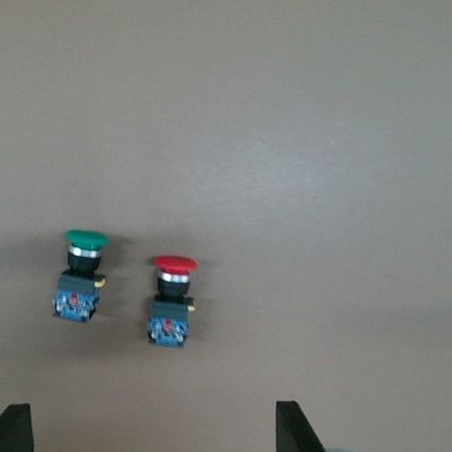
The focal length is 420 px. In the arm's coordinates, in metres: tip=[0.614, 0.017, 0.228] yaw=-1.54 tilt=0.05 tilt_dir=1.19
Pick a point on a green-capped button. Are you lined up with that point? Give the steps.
Green-capped button: at (81, 277)
Spot straight below the gripper: (178, 304)
Gap right in the image ≈ -0.085 m
Gap up in the image ≈ 0.024 m
Image right, in the arm's axes = (cos(yaw), sin(yaw)) = (cos(-1.54), sin(-1.54)) = (0.031, -1.000)
Image up, in the arm's axes = (-sin(yaw), cos(yaw)) = (1.000, 0.031)
Move = gap right × image right + gap up × image up = -0.085 × (0.031, -1.000) + 0.024 × (1.000, 0.031) = (0.021, 0.086) m
New position = tip + move = (0.614, 0.017) + (0.021, 0.086) = (0.635, 0.103) m
Length of the move = √(0.021² + 0.086²) = 0.089 m
Lined up (within 0.02 m)? 0.089 ≥ 0.02, so no
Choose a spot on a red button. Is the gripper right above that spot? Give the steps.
Red button: at (171, 300)
Spot straight below the gripper: (178, 304)
Gap right in the image ≈ -0.006 m
Gap up in the image ≈ 0.002 m
Image right, in the arm's axes = (cos(yaw), sin(yaw)) = (cos(-1.54), sin(-1.54)) = (0.031, -1.000)
Image up, in the arm's axes = (-sin(yaw), cos(yaw)) = (1.000, 0.031)
Move = gap right × image right + gap up × image up = -0.006 × (0.031, -1.000) + 0.002 × (1.000, 0.031) = (0.002, 0.006) m
New position = tip + move = (0.614, 0.017) + (0.002, 0.006) = (0.616, 0.023) m
Length of the move = √(0.002² + 0.006²) = 0.006 m
Lined up (within 0.02 m)? 0.006 < 0.02, so yes
